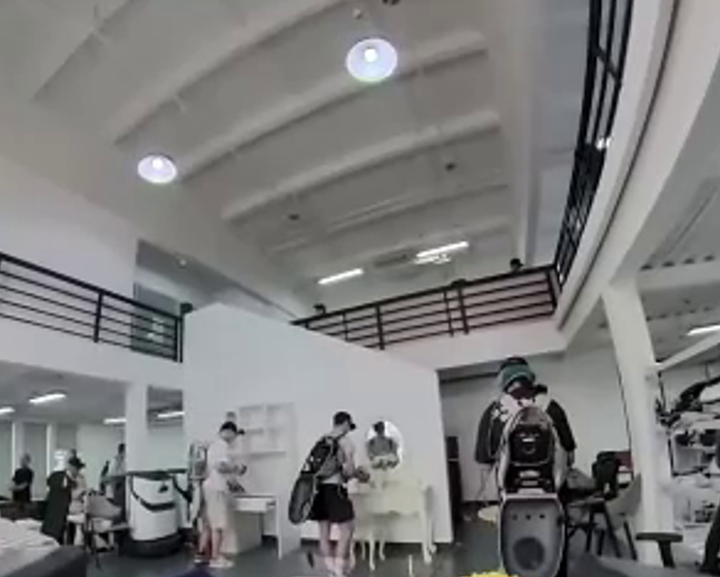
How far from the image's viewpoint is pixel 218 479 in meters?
3.375

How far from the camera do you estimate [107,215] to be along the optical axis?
512.4cm

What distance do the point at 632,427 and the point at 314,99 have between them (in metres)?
5.650

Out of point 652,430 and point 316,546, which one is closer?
point 652,430

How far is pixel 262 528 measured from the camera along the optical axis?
163.43 inches

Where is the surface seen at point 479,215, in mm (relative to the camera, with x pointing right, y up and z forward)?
(2698, 1691, 8581)

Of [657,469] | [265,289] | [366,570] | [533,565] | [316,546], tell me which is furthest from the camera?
[265,289]

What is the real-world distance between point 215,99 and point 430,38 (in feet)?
10.380

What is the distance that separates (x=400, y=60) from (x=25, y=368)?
21.255 feet

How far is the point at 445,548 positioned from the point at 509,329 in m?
3.287

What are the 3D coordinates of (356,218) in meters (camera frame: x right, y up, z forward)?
(-0.066, 1.507, 8.139)

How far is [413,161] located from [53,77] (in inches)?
231.70

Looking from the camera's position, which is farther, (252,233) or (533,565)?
(252,233)

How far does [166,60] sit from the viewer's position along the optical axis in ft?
14.749

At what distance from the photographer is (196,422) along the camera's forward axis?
16.216ft

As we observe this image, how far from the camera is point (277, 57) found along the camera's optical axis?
493.8 cm

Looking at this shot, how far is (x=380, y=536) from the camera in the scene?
3509 millimetres

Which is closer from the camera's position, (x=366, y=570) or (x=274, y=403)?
(x=366, y=570)

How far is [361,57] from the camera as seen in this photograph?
12.387 feet

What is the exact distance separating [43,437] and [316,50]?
32.513 feet

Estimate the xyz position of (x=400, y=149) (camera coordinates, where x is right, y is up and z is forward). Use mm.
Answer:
(718, 2419, 6565)

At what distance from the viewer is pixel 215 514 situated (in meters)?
3.226

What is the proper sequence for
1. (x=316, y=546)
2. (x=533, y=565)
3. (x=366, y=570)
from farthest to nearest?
(x=316, y=546), (x=366, y=570), (x=533, y=565)
